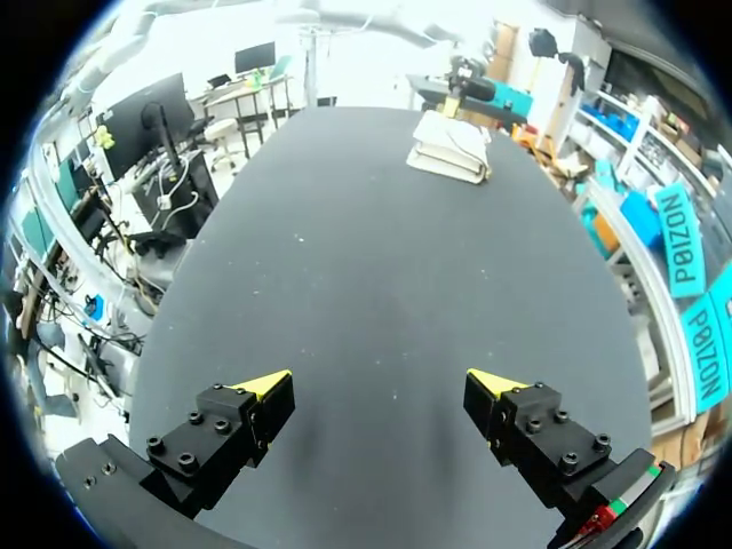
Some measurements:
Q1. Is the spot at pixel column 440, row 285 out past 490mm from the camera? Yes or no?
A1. no

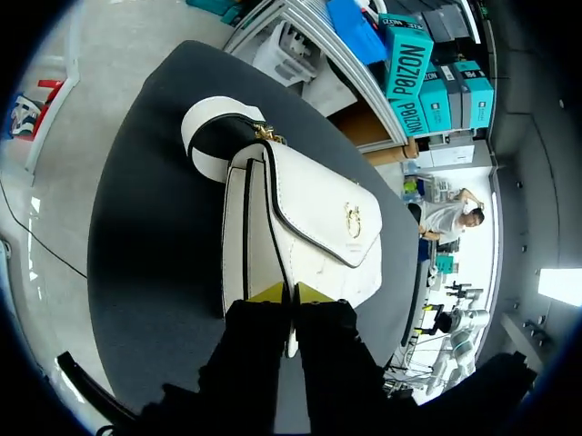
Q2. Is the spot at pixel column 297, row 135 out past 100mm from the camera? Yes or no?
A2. yes

